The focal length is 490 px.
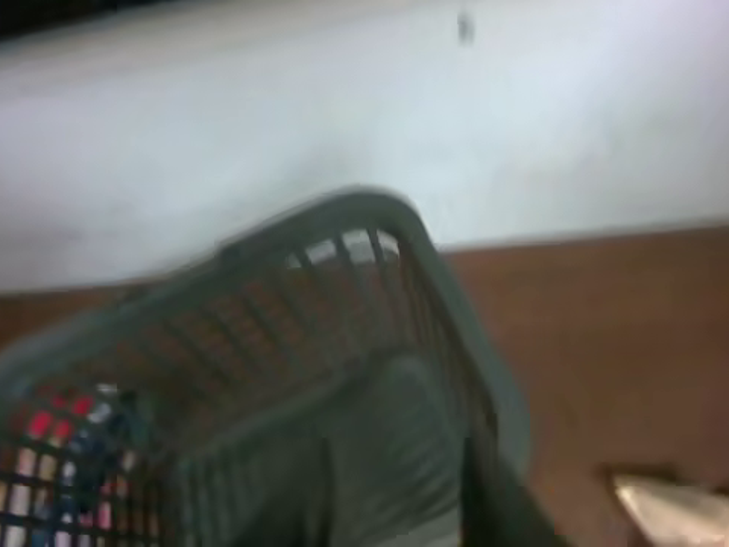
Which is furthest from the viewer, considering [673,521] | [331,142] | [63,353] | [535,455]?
[331,142]

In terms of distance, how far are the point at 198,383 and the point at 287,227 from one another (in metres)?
0.27

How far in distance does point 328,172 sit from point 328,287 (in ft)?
0.54

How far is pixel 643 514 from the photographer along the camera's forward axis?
436mm

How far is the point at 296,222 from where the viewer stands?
1.511ft

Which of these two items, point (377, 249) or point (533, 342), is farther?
point (533, 342)

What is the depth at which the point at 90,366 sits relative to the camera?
0.52m

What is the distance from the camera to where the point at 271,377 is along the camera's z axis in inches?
25.18

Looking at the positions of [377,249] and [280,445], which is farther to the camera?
[280,445]

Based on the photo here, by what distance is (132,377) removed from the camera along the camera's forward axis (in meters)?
0.57

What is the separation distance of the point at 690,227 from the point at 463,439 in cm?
42.9

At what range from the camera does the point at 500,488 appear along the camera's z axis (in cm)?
6.8

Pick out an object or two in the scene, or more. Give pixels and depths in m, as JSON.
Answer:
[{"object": "container", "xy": [377, 213], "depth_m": 0.435}]

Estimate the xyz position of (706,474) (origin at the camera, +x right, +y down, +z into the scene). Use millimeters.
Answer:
(349, 205, 472)

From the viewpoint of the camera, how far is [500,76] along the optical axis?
501mm

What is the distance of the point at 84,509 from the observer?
0.50 metres

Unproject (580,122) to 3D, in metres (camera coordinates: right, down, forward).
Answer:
(0.242, -0.169, 0.530)

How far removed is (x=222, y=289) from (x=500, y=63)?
35.6 centimetres
